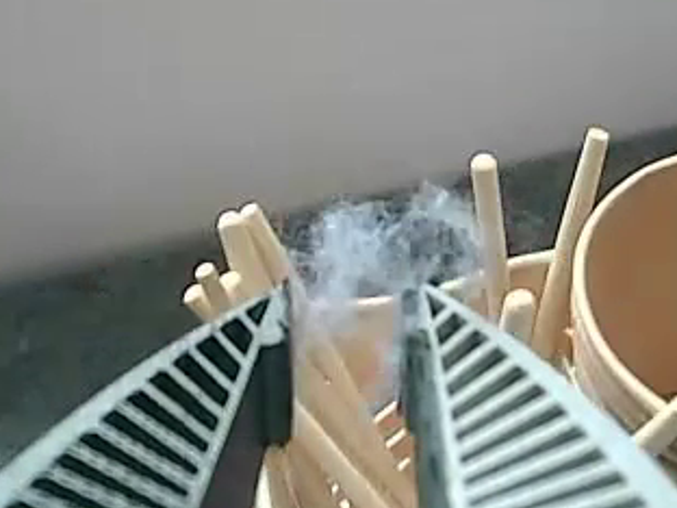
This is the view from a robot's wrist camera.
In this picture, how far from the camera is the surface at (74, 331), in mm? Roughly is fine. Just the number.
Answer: 435
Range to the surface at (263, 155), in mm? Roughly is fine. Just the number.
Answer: 438
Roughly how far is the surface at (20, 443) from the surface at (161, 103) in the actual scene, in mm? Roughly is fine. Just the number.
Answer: 148
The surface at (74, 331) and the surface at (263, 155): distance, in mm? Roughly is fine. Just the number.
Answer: 114
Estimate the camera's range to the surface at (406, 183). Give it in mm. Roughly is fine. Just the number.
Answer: 476
